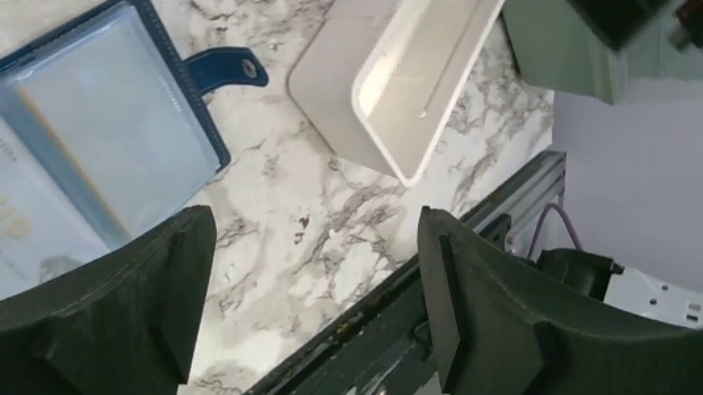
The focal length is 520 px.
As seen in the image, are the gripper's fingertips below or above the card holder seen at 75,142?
Below.

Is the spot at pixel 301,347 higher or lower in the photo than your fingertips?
Lower.

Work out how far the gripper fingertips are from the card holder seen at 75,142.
124 mm.

